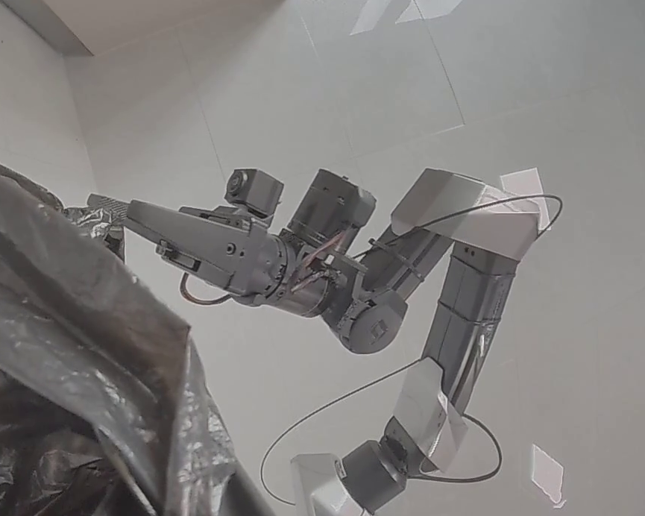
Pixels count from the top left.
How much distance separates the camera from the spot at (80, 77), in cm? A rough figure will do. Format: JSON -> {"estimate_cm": 98}
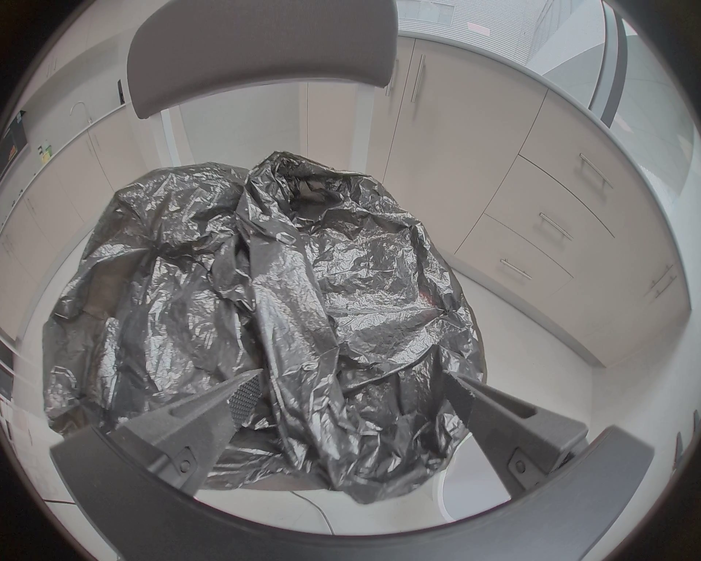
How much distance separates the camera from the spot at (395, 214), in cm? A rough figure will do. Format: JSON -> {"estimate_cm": 21}
